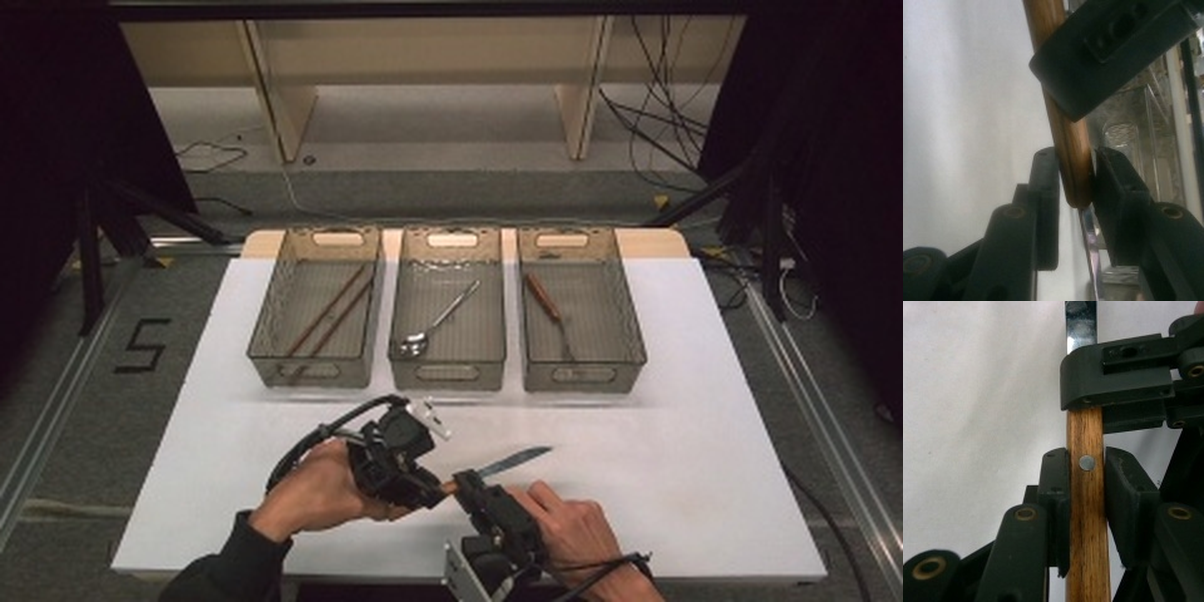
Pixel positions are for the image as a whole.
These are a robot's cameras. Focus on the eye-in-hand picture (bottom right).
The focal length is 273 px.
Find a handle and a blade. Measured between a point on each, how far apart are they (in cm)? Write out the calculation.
Handle: pixel (1086, 508), depth ~ 8.4 cm
Blade: pixel (1080, 323), depth ~ 10.1 cm
Difference in the image plane ~ 6.6 cm
Depth difference = 10.1 - 8.4 = 1.7 cm
Total distance = sqrt(difference in the image plane**2 + depth difference**2) = sqrt(6.6**2 + 1.7**2) = 6.8 cm
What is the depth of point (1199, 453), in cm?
20.4
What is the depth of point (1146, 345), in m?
0.096
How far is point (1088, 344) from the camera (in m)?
0.100
